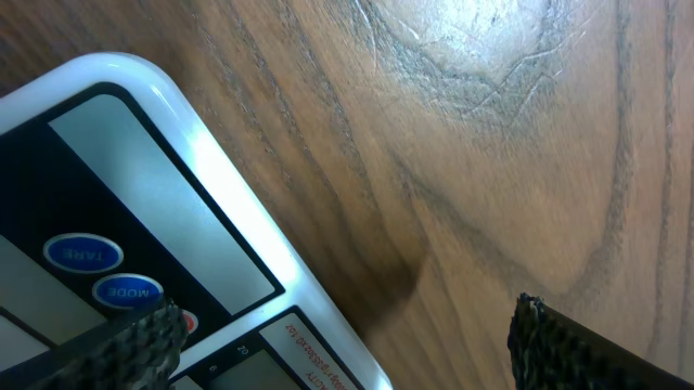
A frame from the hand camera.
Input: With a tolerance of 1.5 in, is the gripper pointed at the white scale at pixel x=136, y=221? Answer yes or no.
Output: No.
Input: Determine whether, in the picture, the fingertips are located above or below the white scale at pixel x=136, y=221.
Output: Below.
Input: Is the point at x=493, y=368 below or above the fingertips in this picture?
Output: Below.
